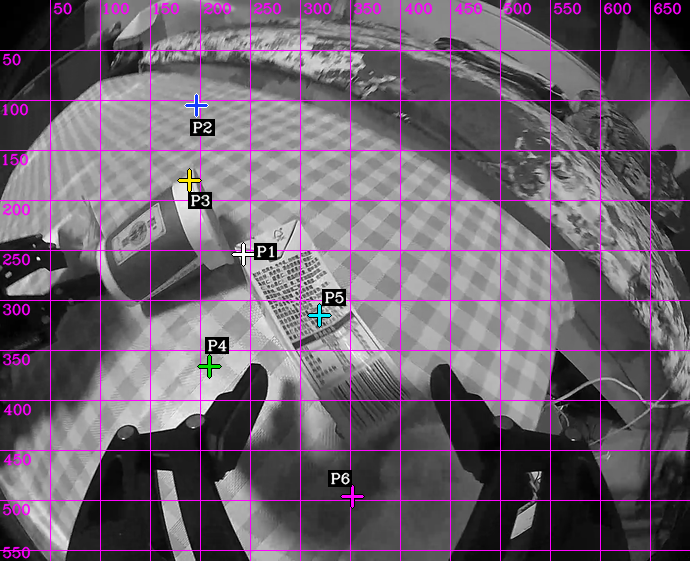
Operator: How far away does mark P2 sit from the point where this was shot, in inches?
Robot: I'd estimate 11.2 inches.
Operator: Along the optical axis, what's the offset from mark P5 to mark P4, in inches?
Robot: Approximately 1.0 inches.
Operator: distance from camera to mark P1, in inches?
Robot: 4.7 inches or so.
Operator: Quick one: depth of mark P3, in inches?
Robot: Mark P3 sits about 4.7 inches away.
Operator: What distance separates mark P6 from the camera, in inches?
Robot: Around 4.6 inches.
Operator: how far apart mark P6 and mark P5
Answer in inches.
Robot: Straight line: 4.1 inches.
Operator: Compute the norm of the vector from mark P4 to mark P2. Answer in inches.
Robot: 15.9 inches or so.
